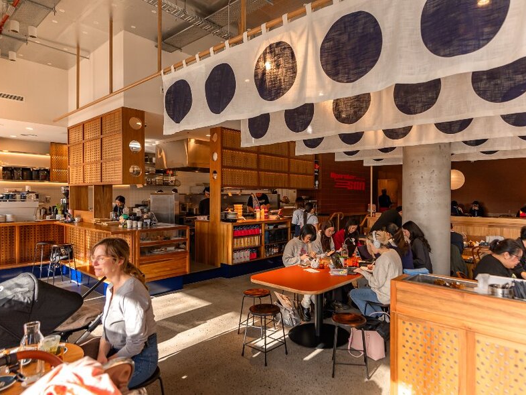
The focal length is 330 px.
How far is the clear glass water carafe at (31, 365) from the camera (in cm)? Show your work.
Endpoints: (31, 321), (31, 382)
True span ≈ 36.3 cm
Span in pixels = 382 − 321 = 61 px
Distance = focal length × true span / span in pixels = 330 × 36.3 / 61 = 196.4 cm
